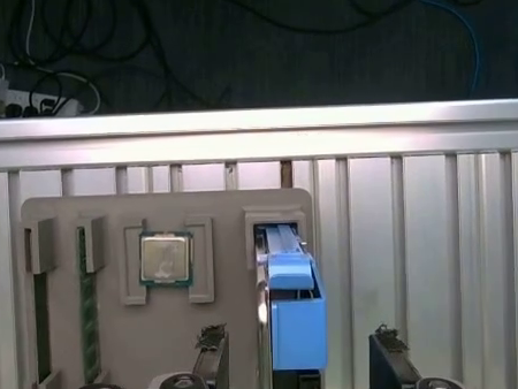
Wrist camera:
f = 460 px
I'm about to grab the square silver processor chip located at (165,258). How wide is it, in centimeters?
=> 3.5 centimeters.
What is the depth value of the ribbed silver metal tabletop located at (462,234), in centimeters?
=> 32.6 centimeters.
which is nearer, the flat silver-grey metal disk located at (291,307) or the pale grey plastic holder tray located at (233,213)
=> The flat silver-grey metal disk.
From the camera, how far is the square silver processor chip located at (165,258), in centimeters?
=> 30.8 centimeters.
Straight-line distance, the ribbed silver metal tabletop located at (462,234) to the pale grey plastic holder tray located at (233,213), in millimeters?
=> 165 millimeters.
